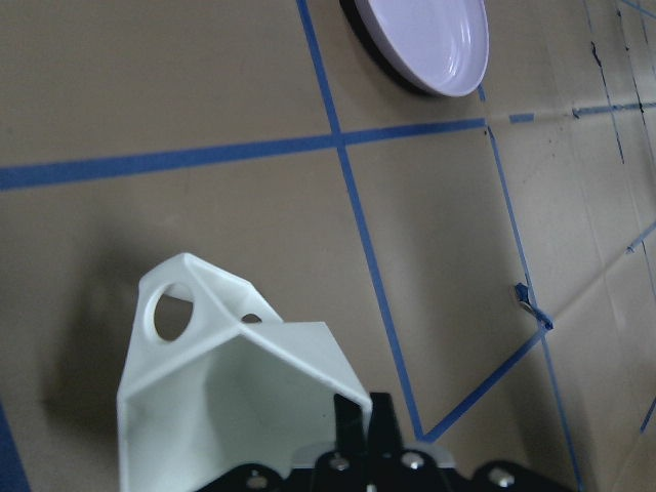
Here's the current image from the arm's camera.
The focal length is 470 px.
Depth of the surface at x=303, y=34 from the viewer? In cm, please.
33.7
The surface at x=150, y=347 is how far from the camera? In cm, please.
17.4
How far does the surface at x=64, y=194 lie from the point of view of this shot? In cm, please.
21.5
Estimate the distance between the camera and the surface at x=382, y=420. In cm, please.
13.7
Please verify whether the lens is less than 39cm from the surface at x=131, y=170. Write 1 for yes and 0 for no.
1
Does the surface at x=257, y=200 sit beyond the 20cm mark from the camera? Write 1 for yes and 0 for no.
1
Give the depth of the surface at x=535, y=164 relative to the camera. In cm, please.
58.3
